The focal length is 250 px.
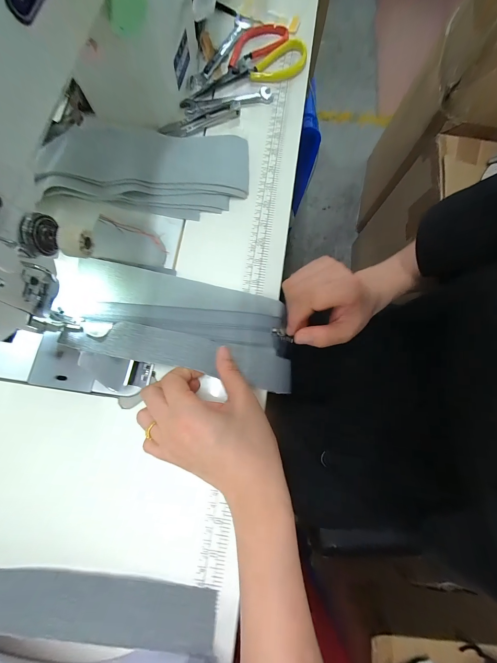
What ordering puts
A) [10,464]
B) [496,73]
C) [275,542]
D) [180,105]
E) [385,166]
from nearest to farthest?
1. [275,542]
2. [10,464]
3. [180,105]
4. [496,73]
5. [385,166]

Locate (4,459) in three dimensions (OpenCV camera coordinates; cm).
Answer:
(-25.2, 13.2, 26.2)

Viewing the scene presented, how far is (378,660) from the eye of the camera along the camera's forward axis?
1.245ft

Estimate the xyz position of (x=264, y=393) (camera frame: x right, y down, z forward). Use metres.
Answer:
(0.017, 0.063, 0.257)

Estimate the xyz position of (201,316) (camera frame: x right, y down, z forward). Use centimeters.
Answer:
(-4.8, -1.6, 26.1)

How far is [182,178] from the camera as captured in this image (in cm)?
29.0

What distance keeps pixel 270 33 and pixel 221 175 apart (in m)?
0.245

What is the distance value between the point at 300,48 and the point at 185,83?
0.168m

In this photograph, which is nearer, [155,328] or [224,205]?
[155,328]

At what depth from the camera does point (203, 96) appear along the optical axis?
0.333 m

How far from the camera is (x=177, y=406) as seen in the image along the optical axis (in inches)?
7.65

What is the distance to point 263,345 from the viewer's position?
0.262 meters

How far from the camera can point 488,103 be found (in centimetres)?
58.8

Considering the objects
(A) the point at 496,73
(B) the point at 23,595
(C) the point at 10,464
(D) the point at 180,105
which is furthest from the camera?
(A) the point at 496,73

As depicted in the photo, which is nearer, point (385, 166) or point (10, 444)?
point (10, 444)

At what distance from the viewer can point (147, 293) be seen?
10.78 inches

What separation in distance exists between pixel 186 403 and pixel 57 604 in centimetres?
19.0

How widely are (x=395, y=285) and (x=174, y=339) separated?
26.1cm

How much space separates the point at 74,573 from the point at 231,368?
0.716ft

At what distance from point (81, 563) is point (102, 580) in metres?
0.025

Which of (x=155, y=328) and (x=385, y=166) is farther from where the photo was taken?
(x=385, y=166)

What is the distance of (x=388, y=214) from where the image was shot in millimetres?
911

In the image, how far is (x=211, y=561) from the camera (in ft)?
0.737
